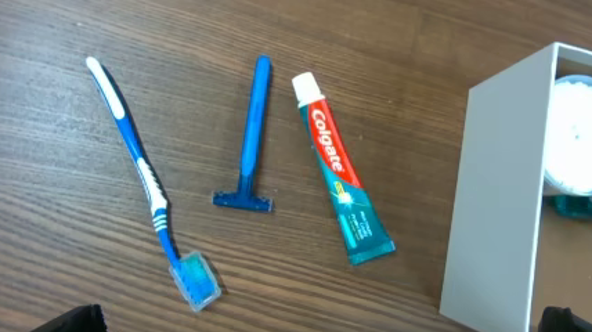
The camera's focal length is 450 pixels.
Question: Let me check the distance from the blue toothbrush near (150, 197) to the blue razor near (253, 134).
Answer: roughly 8.3 centimeters

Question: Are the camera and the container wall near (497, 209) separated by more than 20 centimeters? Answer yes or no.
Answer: yes

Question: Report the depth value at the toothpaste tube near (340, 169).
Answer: Around 32.2 centimeters.

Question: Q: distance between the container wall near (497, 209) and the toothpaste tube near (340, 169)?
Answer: ~10.9 centimeters

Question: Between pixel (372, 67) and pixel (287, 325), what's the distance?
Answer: My estimate is 20.7 centimeters.

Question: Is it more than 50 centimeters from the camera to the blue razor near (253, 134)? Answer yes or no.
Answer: no

